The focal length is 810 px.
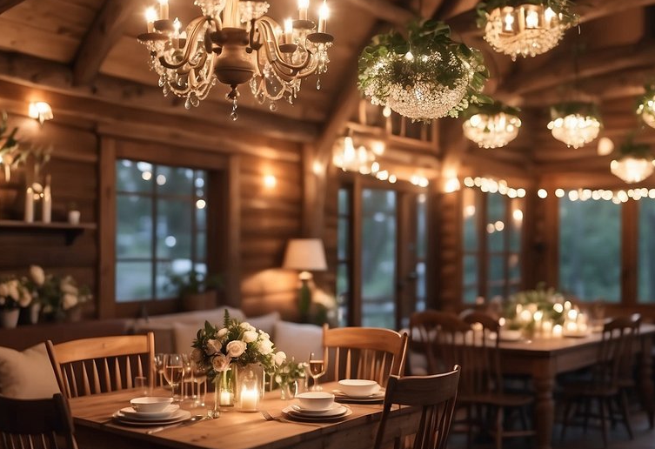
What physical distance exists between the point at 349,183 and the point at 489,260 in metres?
2.73

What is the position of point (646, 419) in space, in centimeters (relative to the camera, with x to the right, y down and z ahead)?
(293, 180, 726)

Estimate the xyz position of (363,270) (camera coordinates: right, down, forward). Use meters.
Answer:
(0.40, 0.51, 8.99)

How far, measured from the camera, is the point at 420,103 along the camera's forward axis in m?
3.79

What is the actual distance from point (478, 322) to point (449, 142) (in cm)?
427

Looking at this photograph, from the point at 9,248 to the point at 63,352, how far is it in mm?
2270

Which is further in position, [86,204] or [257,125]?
[257,125]

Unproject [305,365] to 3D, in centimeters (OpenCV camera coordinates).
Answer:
(-9, 62, 358)

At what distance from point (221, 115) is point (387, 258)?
3015mm

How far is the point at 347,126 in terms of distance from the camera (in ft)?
27.1

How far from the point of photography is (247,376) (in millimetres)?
3360

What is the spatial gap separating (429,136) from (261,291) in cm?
317

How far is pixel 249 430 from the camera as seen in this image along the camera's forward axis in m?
3.02

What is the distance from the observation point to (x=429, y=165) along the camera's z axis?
9516 mm

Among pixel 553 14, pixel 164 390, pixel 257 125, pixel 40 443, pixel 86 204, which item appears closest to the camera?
pixel 40 443

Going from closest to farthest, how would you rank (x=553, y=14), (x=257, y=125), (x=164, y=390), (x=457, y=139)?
(x=164, y=390)
(x=553, y=14)
(x=257, y=125)
(x=457, y=139)

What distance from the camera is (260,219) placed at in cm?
772

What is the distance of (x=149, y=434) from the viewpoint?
296cm

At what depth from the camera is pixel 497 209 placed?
1059cm

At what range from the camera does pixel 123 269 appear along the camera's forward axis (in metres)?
6.89

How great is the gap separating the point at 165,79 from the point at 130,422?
1.56m

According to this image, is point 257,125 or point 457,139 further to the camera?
point 457,139
